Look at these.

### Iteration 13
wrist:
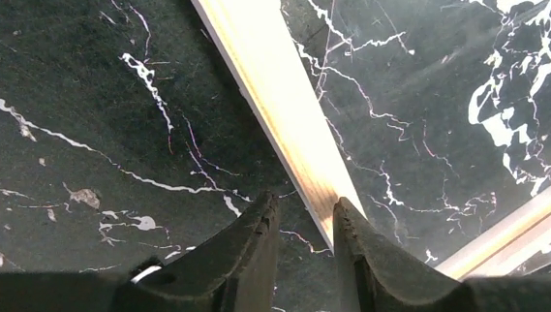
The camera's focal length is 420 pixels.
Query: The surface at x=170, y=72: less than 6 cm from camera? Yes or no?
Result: no
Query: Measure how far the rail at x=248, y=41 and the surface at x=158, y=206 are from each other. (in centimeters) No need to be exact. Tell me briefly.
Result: Around 6 cm.
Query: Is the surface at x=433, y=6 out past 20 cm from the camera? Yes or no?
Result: no

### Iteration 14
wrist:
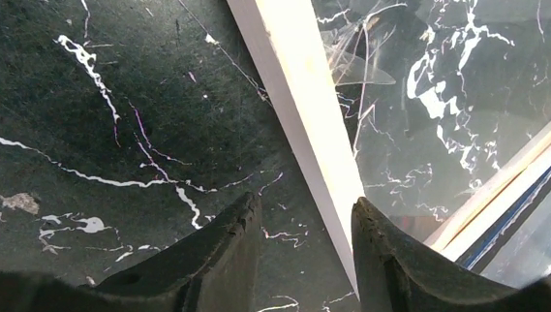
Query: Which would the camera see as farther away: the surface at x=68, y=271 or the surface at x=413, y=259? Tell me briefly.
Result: Probably the surface at x=68, y=271.
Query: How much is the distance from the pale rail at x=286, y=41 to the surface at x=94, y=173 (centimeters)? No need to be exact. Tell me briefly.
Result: 7 cm or so.
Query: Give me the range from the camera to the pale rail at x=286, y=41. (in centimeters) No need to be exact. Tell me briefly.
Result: It's 12 cm away.

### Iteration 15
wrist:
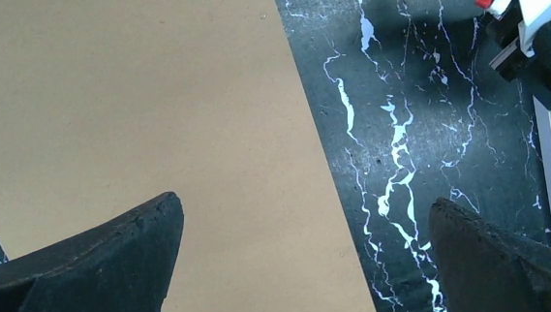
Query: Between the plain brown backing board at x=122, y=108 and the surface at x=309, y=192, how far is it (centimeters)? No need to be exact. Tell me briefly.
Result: About 18 cm apart.
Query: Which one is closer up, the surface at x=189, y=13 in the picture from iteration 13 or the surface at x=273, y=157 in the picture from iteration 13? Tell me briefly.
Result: The surface at x=189, y=13 in the picture from iteration 13, by the look of it.
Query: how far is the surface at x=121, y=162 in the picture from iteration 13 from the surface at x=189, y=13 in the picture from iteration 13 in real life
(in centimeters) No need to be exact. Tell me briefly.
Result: Looks like 5 cm.
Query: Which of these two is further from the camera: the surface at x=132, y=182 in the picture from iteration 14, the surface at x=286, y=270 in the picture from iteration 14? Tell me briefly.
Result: The surface at x=286, y=270 in the picture from iteration 14 is farther.
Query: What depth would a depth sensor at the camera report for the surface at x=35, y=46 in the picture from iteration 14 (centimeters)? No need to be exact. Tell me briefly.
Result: Approximately 10 cm.
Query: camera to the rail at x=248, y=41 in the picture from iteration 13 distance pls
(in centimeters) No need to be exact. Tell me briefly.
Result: 12 cm or so.
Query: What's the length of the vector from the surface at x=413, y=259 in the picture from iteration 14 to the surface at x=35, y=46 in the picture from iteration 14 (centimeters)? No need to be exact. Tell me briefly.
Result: Somewhere around 10 cm.
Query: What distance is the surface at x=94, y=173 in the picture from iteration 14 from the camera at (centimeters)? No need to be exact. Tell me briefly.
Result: 13 cm, roughly.
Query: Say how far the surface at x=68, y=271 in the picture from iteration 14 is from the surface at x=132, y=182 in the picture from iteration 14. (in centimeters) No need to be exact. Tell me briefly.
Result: About 4 cm, straight-line.
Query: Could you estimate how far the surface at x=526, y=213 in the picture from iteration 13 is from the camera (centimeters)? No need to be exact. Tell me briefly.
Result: Roughly 25 cm.
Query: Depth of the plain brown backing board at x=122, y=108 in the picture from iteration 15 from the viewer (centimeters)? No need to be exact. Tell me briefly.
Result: Roughly 37 cm.
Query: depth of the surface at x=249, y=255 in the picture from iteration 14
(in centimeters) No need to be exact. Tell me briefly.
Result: I'd say 12 cm.
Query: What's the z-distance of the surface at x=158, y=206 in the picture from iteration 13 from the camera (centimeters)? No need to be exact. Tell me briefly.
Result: It's about 15 cm away.
